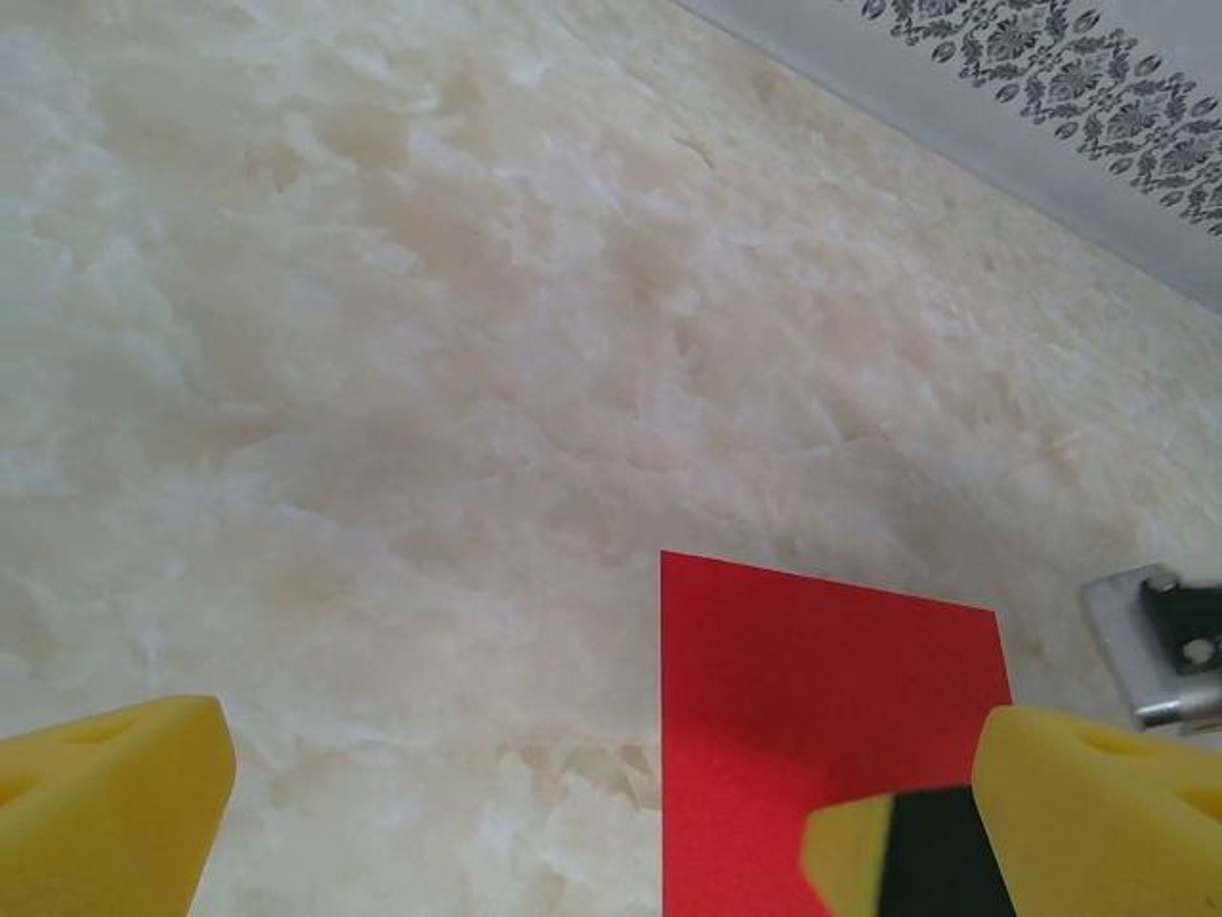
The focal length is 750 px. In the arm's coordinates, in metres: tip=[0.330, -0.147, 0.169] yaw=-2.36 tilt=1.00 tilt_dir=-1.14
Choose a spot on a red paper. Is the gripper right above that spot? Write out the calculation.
Red paper: at (812, 692)
Spot straight below the gripper: (351, 789)
Gap right in the image ≈ 0.175 m
Gap up in the image ≈ 0.041 m
Image right, in the arm's axes = (cos(yaw), sin(yaw)) = (cos(-2.36), sin(-2.36)) = (-0.710, -0.704)
Image up, in the arm's axes = (-sin(yaw), cos(yaw)) = (0.704, -0.710)
Move = gap right · image right + gap up · image up = 0.175 · (-0.710, -0.704) + 0.041 · (0.704, -0.710) = (-0.095, -0.152) m
Target = tip + move = (0.330, -0.147) + (-0.095, -0.152) = (0.235, -0.299) m
Distance to move = √((-0.095)² + (-0.152)²) = 0.179 m
Lined up (within 0.02 m)? 0.179 ≥ 0.02, so no
